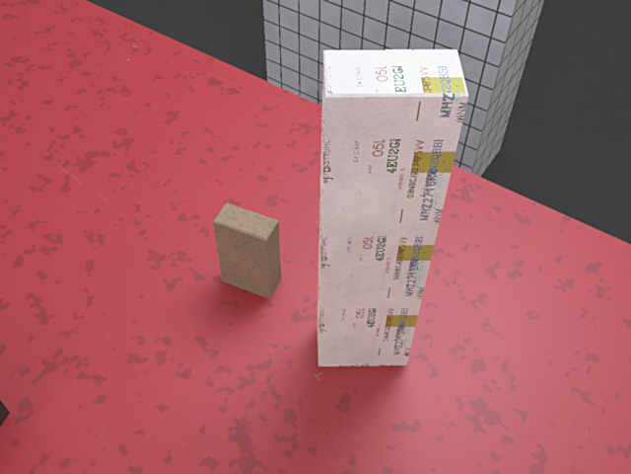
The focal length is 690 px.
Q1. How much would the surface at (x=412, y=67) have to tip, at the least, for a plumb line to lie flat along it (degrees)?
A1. 90

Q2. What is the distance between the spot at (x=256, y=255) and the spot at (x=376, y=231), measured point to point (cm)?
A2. 10

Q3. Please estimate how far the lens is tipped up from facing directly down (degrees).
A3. 39

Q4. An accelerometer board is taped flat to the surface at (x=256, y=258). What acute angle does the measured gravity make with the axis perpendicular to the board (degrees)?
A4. 90

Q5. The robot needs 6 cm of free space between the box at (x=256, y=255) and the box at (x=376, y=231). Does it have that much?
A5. No.

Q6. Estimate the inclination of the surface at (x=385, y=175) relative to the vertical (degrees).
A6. 0

